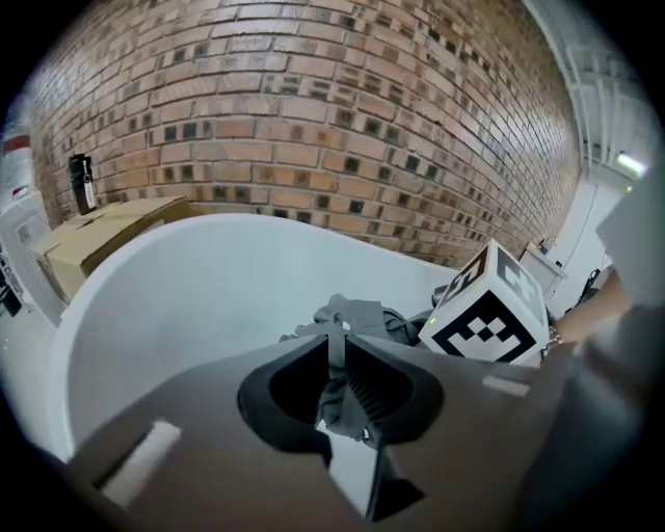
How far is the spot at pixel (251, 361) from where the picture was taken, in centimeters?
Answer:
6.4 cm
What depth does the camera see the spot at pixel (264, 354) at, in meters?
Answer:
0.072 m
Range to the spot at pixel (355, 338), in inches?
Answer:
3.8 in
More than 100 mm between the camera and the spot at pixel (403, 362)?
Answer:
no
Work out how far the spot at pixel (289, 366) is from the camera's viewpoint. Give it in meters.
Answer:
0.067 m
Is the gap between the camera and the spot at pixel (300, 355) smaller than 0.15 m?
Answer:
yes
